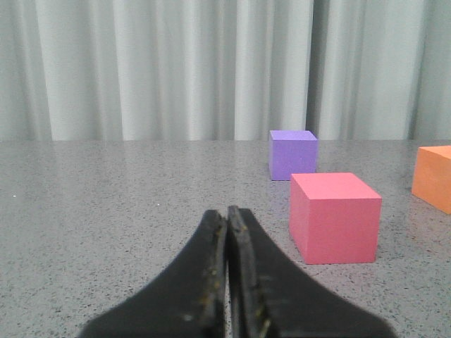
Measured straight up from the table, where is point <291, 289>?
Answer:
Its height is 13.3 cm.
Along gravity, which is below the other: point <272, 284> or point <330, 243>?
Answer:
Point <330, 243> is lower.
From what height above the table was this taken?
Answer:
It's 17.7 cm up.
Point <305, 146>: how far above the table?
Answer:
It's 5.0 cm up.
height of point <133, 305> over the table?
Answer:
It's 13.5 cm up.
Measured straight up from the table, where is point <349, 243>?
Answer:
It's 1.9 cm up.
